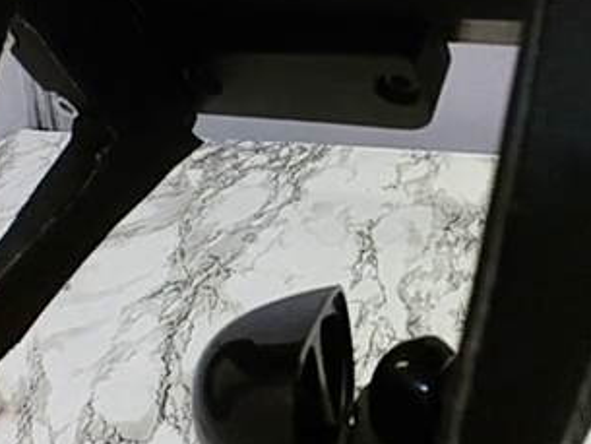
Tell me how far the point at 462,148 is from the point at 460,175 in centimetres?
10.1

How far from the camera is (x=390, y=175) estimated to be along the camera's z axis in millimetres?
649

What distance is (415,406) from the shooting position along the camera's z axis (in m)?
0.079

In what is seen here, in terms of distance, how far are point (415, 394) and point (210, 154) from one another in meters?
0.649

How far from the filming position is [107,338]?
0.456 m

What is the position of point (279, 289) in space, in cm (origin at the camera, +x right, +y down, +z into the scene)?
(-1.2, 5.1, 49.5)

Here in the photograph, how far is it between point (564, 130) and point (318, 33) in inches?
2.93

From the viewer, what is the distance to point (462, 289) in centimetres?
48.1

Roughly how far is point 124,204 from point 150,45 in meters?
0.030

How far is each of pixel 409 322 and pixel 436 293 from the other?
0.039 metres

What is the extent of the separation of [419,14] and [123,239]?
504mm

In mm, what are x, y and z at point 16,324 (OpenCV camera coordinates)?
(-45, 16, 98)

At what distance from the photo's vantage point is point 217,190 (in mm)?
642

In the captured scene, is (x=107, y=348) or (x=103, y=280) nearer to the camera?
(x=107, y=348)

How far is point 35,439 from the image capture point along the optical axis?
374 millimetres

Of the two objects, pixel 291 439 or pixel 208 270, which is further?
pixel 208 270

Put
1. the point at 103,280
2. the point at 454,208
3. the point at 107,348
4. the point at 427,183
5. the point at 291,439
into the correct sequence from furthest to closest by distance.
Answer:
the point at 427,183 > the point at 454,208 > the point at 103,280 > the point at 107,348 > the point at 291,439

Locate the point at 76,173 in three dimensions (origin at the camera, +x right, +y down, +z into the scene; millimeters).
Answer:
(-39, -8, 113)

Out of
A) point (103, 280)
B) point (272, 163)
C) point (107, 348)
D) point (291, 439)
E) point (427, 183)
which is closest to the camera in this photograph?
point (291, 439)

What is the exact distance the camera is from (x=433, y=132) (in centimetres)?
73.3

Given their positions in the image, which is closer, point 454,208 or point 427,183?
point 454,208

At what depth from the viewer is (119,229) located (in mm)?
583

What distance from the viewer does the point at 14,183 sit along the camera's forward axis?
0.676 metres
